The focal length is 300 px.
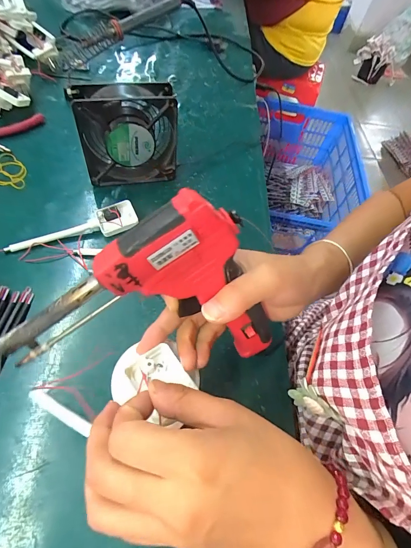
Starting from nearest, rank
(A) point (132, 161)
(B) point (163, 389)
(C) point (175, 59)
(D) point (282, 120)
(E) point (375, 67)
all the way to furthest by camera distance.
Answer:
(B) point (163, 389) → (A) point (132, 161) → (C) point (175, 59) → (D) point (282, 120) → (E) point (375, 67)

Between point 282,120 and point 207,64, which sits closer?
point 207,64

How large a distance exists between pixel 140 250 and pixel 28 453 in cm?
20.7

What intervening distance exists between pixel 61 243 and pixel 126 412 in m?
0.26

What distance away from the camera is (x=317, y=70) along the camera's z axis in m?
1.31

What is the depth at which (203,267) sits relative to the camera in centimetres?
20.4

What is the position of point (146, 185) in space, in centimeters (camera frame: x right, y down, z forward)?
(-8.5, -12.7, 43.6)

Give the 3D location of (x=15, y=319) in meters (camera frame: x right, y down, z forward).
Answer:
(-0.195, 0.046, 0.308)

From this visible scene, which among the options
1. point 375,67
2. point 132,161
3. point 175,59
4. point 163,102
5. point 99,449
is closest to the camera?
point 99,449

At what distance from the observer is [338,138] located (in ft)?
4.05

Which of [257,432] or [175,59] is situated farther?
[175,59]

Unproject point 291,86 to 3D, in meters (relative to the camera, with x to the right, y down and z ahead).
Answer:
(0.367, -0.802, 1.310)

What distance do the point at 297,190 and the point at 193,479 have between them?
3.814 ft

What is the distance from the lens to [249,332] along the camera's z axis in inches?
9.61

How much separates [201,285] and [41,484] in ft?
0.68

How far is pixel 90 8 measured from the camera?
0.68 metres

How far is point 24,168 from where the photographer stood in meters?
0.43

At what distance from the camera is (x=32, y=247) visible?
0.36m

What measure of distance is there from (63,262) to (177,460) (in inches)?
11.06

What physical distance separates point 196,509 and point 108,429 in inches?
2.65

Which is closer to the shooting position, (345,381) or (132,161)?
(345,381)

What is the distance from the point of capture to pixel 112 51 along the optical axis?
59.5 cm

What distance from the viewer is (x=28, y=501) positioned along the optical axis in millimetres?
234
